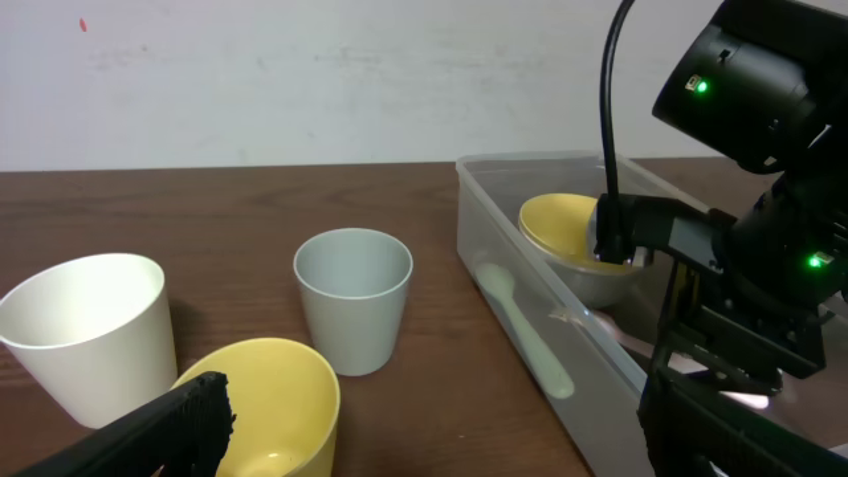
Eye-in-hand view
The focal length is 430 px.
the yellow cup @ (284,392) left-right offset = Left 7.7 centimetres
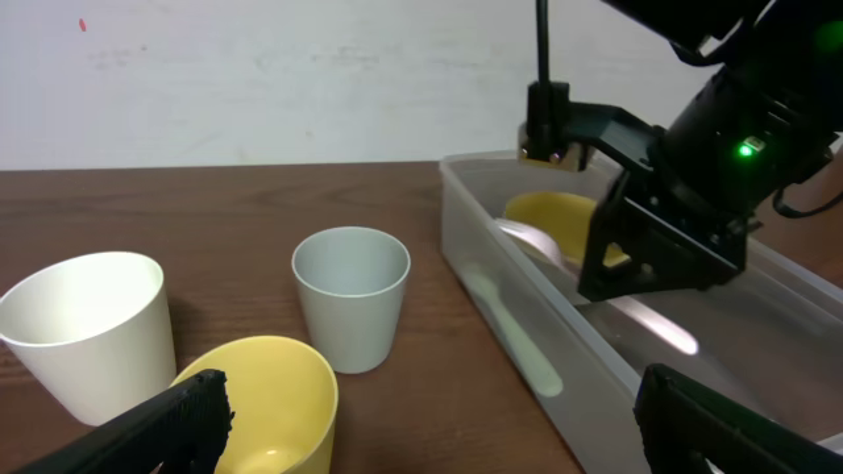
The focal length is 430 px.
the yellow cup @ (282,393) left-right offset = Left 7.7 centimetres
